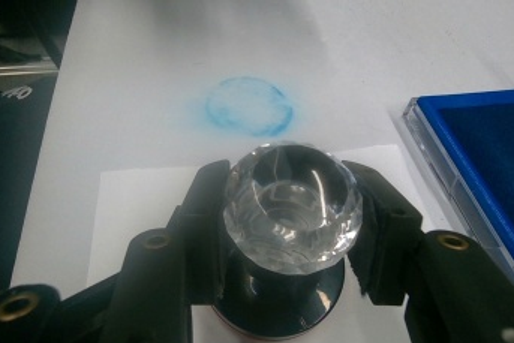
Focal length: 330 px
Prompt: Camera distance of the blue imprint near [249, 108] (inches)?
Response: 7.1

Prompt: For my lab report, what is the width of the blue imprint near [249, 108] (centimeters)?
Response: 4.7

